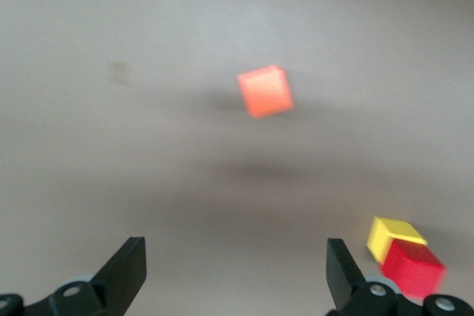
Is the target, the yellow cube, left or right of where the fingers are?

right

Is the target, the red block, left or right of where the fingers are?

right

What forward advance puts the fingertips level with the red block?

0.18 meters

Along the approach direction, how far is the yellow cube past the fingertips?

0.23 meters

